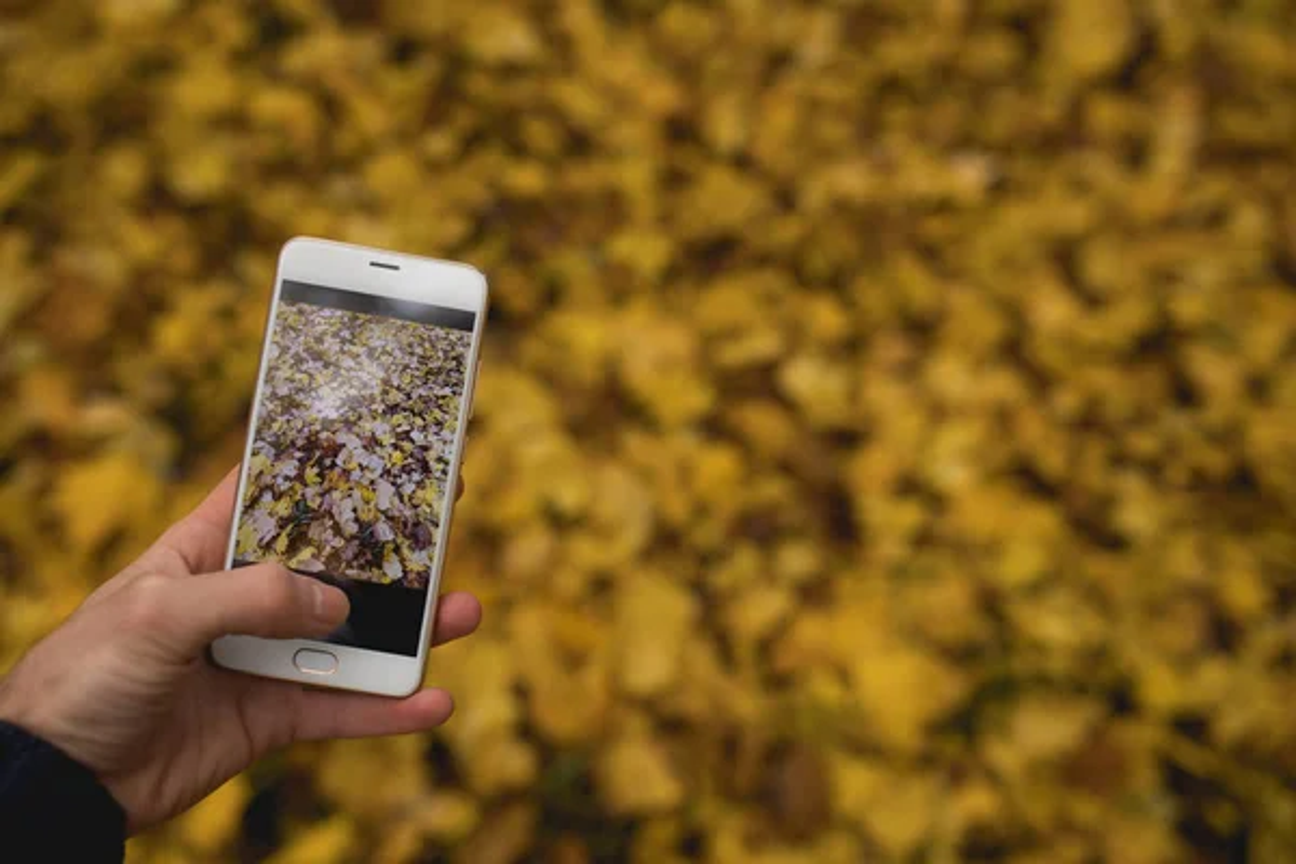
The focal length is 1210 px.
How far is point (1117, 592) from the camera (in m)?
0.574
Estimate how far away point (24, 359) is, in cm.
51.6
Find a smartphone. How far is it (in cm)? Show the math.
Location: (359, 454)
Edges: (333, 683), (381, 251)
Size in pixels = √((381 − 333)² + (683 − 251)²) = 435 px
Physical size ≈ 14.6 cm
Depth = focal length × physical size ÷ size in pixels = 1210 × 14.6 ÷ 435 = 40.6 cm
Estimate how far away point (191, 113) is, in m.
0.592
